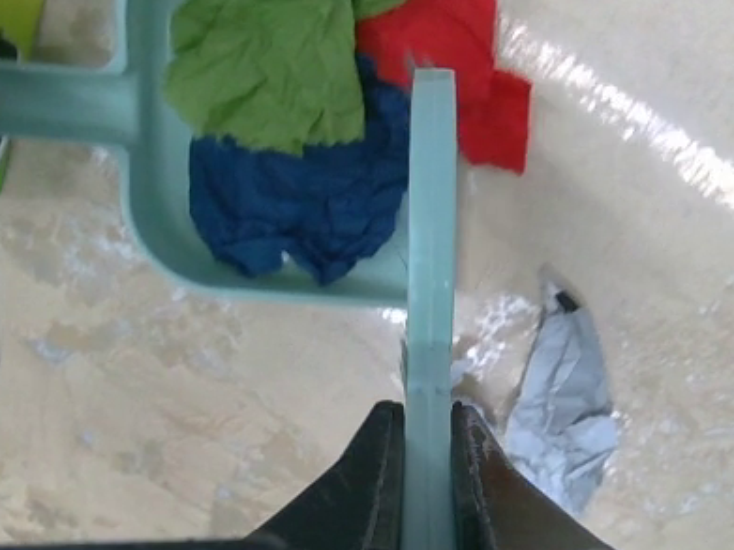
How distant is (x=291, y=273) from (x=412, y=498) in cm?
20.7

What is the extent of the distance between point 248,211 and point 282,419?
0.390 feet

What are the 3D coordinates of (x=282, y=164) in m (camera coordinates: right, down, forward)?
(-0.031, -0.042, 0.290)

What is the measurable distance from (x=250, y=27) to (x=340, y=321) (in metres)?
0.134

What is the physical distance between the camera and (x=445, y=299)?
137 millimetres

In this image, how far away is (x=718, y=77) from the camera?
0.952 feet

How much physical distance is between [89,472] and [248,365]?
11.2cm

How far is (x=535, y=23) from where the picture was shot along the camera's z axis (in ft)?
0.988

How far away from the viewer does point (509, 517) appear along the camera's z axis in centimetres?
8.8

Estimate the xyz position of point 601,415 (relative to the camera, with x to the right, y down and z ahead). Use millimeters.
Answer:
(107, 64, 327)

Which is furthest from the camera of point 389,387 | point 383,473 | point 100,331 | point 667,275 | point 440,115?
point 100,331

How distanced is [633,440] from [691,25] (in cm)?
18.1

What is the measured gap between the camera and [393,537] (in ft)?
0.300

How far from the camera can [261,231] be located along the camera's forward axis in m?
0.295

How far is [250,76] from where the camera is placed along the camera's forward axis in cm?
27.6

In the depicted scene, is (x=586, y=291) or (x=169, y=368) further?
(x=169, y=368)

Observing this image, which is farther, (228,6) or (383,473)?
(228,6)

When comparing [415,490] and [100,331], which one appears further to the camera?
[100,331]

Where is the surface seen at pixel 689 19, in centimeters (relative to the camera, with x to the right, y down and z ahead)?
(12.8, -10.1, 28.8)

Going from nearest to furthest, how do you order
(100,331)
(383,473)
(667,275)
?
(383,473), (667,275), (100,331)

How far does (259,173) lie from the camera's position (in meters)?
0.290

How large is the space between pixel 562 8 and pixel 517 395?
16.7cm

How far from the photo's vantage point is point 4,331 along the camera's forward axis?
38.5cm
